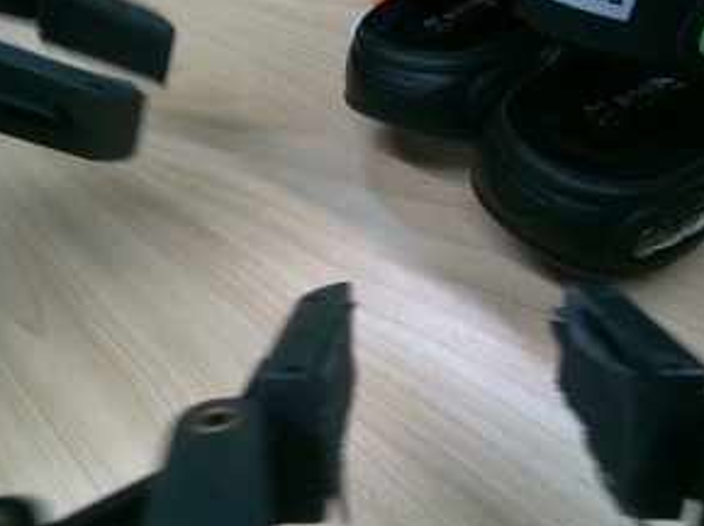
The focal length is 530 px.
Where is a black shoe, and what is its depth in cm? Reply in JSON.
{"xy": [444, 49], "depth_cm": 17.9}
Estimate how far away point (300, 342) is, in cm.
7.9
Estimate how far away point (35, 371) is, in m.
0.181
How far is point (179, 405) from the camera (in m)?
0.166
